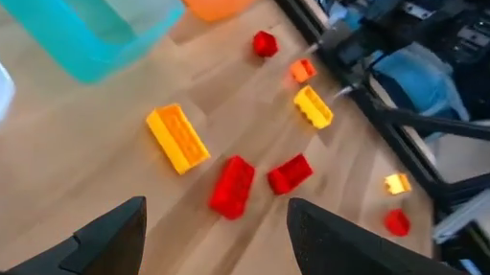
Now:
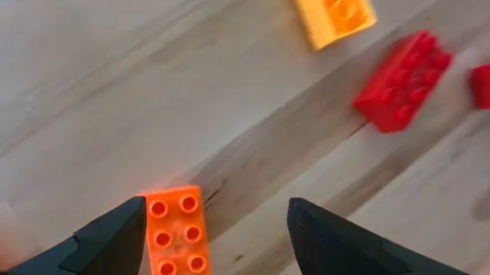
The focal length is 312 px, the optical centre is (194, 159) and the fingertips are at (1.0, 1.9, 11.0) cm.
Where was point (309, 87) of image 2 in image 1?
[181, 198]
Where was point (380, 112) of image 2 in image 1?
[225, 207]
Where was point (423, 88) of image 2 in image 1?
[245, 188]
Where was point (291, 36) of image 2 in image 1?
[162, 168]
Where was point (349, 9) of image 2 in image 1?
[193, 148]
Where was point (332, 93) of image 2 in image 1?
[195, 200]
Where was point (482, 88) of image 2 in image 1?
[275, 183]
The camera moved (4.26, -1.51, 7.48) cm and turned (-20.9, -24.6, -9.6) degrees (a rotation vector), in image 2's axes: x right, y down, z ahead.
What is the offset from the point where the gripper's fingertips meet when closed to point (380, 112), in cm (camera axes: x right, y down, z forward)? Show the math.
Match in image 1: (225, 207)
Lens distortion: small
Without the rotation = (225, 207) rotated by (20.9, 24.6, 9.6) degrees = (378, 107)
Shift in y = 107 − 112 = -5 px, too small to triangulate
Depth by eye ≈ 20.0 cm
Right of the camera = (x − centre x) × depth / focal length = (380 − 194) × 20.0 / 312 = 11.9 cm
Down from the camera = (y − centre y) × depth / focal length = (112 − 159) × 20.0 / 312 = -3.0 cm
From the fingertips = (right, down, depth) − fingertips = (11.9, -3.0, 20.0) − (1.0, 1.9, 11.0) = (10.9, -4.9, 9.0) cm
Between the fingers? no
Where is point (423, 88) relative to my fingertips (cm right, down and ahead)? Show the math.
Match in image 1: (245, 188)
Lens distortion: small, but the parallax is too slight for a reliable depth
Depth by eye ≈ 19.6 cm
Right of the camera ≈ 14.6 cm
Down from the camera ≈ -4.5 cm
From the fingertips = (right, down, depth) − fingertips = (14.6, -4.5, 19.6) − (1.0, 1.9, 11.0) = (13.6, -6.4, 8.6) cm
Between the fingers? no
